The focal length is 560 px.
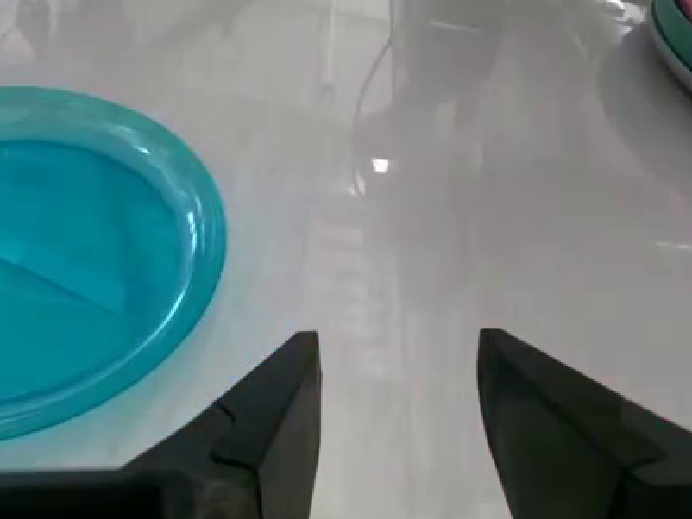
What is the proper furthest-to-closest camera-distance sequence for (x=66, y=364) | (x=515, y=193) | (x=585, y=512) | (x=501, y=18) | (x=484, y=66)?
(x=501, y=18) → (x=484, y=66) → (x=515, y=193) → (x=66, y=364) → (x=585, y=512)

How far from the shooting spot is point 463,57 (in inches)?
14.91

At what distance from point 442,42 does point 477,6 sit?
0.253ft

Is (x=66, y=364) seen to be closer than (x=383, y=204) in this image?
Yes

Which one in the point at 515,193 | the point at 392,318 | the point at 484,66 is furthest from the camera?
the point at 484,66

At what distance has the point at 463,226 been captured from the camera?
27.3 centimetres

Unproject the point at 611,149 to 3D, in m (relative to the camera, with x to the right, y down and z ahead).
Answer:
(0.163, -0.068, 0.345)

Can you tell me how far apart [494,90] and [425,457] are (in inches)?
9.92

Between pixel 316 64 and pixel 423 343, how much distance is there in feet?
0.64

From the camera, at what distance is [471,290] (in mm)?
249

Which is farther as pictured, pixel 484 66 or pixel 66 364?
pixel 484 66

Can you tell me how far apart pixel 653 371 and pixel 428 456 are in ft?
0.38

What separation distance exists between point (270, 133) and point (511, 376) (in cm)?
22.7

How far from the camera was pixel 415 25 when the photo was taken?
15.52 inches

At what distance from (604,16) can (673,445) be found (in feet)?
1.65

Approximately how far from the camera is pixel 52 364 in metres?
0.19

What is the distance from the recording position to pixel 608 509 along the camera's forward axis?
0.203ft

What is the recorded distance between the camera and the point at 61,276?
0.21 m

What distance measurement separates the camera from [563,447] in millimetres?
71

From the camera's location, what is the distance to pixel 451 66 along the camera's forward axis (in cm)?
36.8

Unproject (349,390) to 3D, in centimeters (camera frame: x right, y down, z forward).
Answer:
(0.1, 4.8, 20.5)

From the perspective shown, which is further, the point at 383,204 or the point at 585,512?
the point at 383,204

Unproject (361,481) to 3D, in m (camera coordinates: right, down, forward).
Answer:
(0.005, 0.074, 0.185)
